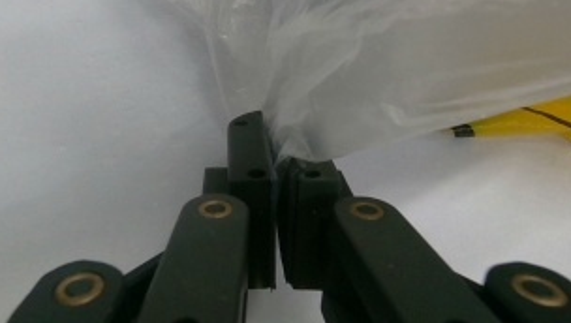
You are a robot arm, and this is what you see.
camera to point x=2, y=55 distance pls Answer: Depth: 103 mm.
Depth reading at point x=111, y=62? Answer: Approximately 115 mm.
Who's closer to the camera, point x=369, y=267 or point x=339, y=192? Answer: I'd say point x=369, y=267.
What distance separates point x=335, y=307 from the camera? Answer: The camera is 79 mm from point x=335, y=307.
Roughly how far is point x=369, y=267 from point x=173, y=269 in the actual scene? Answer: Just about 30 mm.
